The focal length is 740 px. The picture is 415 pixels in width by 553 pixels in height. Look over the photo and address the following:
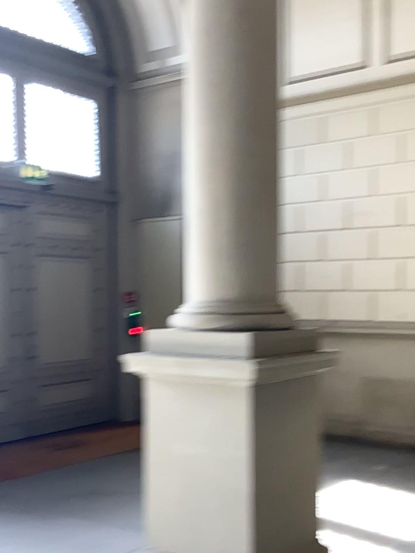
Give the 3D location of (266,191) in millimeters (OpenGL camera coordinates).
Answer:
(317, 453, -3962)

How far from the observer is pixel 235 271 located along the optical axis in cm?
394

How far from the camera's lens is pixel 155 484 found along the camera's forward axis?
4049 mm

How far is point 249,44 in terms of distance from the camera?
3957 mm

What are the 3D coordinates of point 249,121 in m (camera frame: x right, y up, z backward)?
(0.22, 0.82, -3.94)

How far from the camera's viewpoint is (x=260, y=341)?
3.77 metres

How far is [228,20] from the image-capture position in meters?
3.98

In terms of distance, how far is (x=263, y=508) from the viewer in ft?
12.4

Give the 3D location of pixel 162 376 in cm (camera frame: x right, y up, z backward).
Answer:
(-24, -53, -399)

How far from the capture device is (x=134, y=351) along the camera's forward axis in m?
4.10

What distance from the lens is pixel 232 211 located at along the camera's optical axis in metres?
3.94

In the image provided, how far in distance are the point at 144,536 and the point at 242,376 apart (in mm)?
1163

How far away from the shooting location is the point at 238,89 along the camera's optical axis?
3.95 meters
